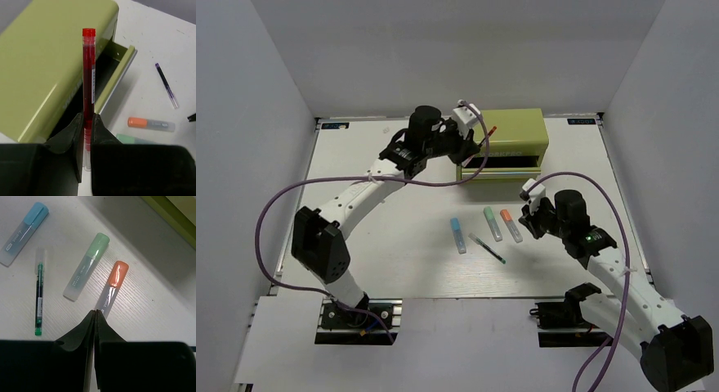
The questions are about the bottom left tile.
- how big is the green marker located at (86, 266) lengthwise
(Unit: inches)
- Approx. 4.6 in.
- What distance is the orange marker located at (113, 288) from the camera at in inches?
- Approx. 9.9 in.
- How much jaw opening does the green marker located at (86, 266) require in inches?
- Approx. 0.9 in.
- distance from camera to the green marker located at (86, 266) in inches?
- Approx. 9.9 in.
